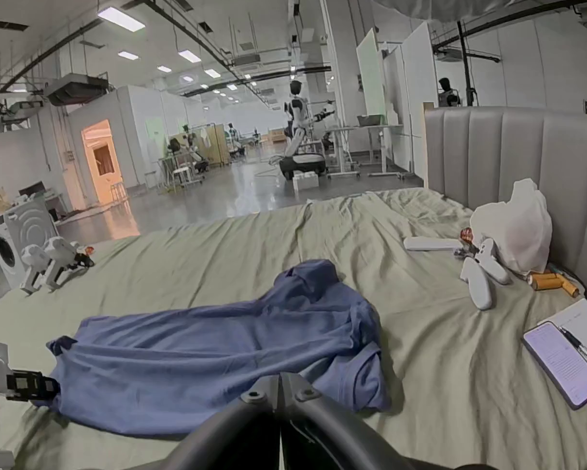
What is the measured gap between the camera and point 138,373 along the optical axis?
0.37m

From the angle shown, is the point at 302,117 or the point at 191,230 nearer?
the point at 191,230

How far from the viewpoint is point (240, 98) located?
22.085 feet

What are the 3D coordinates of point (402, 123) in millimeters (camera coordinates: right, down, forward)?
(1495, -1553, 3426)

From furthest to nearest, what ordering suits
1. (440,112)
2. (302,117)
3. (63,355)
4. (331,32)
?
1. (331,32)
2. (302,117)
3. (440,112)
4. (63,355)

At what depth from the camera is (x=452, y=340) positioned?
36.4 centimetres

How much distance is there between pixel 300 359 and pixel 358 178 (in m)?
3.66

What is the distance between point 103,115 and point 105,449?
26.431 ft

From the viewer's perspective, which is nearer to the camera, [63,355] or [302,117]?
[63,355]

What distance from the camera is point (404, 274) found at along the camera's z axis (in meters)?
0.56

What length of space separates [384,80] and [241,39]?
17.590 ft

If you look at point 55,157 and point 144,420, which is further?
point 55,157

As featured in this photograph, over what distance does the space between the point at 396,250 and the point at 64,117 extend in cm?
871.8

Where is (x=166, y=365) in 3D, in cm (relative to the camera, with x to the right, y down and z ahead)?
(-21.0, 21.4, 38.7)

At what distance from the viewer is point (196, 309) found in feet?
1.71

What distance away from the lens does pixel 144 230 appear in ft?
10.70

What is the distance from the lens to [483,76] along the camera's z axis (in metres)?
6.44

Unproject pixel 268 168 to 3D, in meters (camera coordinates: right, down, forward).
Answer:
(-0.515, -1.396, 5.664)

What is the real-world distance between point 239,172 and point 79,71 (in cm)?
519.8

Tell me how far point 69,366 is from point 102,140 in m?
7.87

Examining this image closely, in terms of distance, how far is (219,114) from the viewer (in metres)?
6.85

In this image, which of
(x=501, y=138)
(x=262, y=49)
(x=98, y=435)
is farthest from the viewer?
(x=262, y=49)

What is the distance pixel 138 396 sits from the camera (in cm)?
32.8
